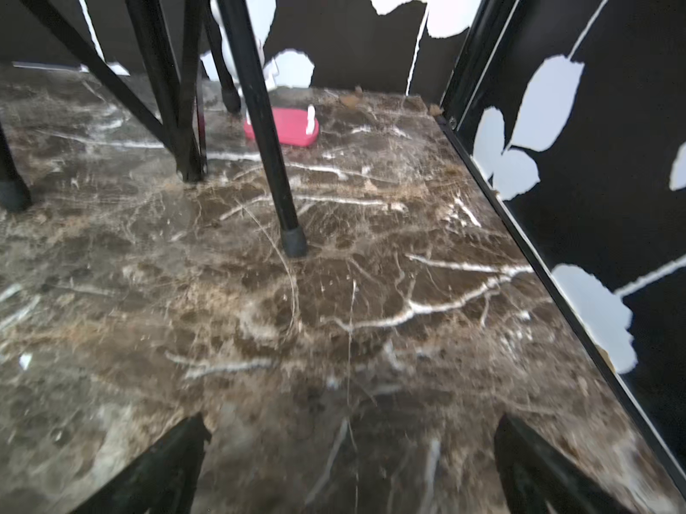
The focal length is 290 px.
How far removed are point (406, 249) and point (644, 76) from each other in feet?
0.759

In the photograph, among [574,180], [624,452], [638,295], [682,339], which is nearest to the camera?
[624,452]

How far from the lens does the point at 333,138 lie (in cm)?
32.9

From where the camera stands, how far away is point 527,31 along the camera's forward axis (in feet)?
1.105

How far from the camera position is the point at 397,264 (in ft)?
0.775

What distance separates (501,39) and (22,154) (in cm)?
51.9

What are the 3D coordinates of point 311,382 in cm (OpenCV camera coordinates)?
(-1.9, 7.1, 17.3)

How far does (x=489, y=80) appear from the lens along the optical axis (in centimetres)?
39.4

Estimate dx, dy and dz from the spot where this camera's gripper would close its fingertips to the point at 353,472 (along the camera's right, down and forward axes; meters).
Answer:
(0.005, 0.053, 0.056)

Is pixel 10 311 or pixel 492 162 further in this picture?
pixel 492 162

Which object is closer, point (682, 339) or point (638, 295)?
point (682, 339)

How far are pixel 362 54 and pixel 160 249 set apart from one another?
34.9cm

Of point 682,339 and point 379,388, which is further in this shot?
point 682,339

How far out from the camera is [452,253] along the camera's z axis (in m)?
0.253

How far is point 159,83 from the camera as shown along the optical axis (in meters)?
0.191

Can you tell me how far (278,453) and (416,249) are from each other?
174 mm

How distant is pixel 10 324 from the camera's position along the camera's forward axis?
6.53 inches

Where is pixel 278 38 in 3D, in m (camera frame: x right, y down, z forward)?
(-0.081, -0.255, 0.368)

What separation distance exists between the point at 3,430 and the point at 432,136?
1.380 feet

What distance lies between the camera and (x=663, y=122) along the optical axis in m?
0.226

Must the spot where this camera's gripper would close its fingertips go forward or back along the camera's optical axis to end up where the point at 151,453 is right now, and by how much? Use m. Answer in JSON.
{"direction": "back", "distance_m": 0.023}

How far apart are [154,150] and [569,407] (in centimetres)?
38.4

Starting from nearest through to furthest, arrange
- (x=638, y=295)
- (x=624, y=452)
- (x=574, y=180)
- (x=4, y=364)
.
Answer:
(x=4, y=364) → (x=624, y=452) → (x=638, y=295) → (x=574, y=180)

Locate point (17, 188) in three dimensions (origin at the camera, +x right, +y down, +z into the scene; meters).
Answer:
(-0.225, -0.044, 0.200)

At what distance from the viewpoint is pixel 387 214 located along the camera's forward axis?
269mm

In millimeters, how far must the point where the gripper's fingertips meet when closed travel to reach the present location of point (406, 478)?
88

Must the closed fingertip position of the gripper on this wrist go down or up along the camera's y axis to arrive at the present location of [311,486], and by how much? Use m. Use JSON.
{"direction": "down", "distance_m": 0.056}
